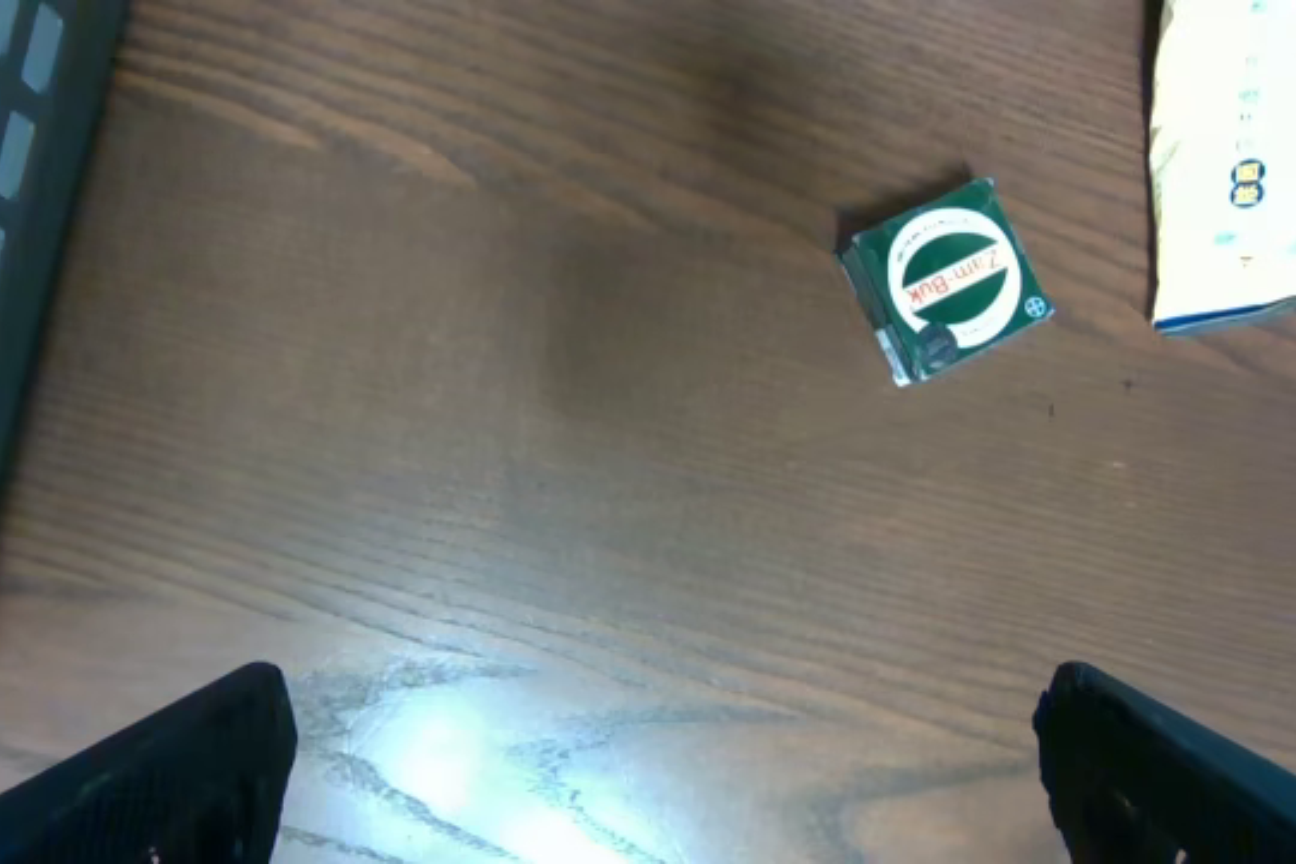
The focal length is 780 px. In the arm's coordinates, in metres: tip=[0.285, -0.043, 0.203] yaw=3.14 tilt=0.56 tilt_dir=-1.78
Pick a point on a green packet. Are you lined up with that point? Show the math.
Green packet: pixel (944, 279)
Going straight down, the gripper lands at: (584, 568)
Error right in the picture ≈ 0.138 m
Error up in the picture ≈ 0.114 m
Picture right, in the arm's axes = (cos(yaw), sin(yaw)) = (cos(3.14), sin(3.14)) = (-1.000, 0.002)
Picture up, in the arm's axes = (-sin(yaw), cos(yaw)) = (-0.002, -1.000)
Move = error right · picture right + error up · picture up = 0.138 · (-1.000, 0.002) + 0.114 · (-0.002, -1.000) = (-0.138, -0.114) m
Goal = tip + move = (0.285, -0.043) + (-0.138, -0.114) = (0.147, -0.157) m
Length of the move = √((-0.138)² + (-0.114)²) = 0.179 m
Lined up (within 0.02 m)? 0.179 ≥ 0.02, so no
